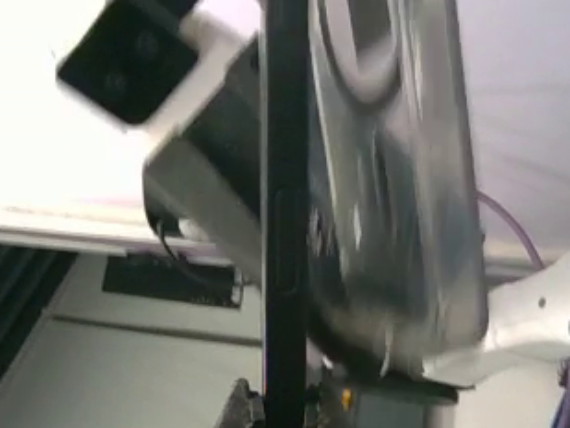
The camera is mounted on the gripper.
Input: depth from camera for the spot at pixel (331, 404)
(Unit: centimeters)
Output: It's about 12.3 centimeters away.
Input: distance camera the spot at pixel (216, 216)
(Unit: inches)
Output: 9.4 inches.
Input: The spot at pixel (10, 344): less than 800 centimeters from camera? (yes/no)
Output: yes
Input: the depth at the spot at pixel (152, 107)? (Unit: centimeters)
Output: 27.8 centimeters or so.
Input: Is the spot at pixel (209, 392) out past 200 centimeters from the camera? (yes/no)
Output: yes
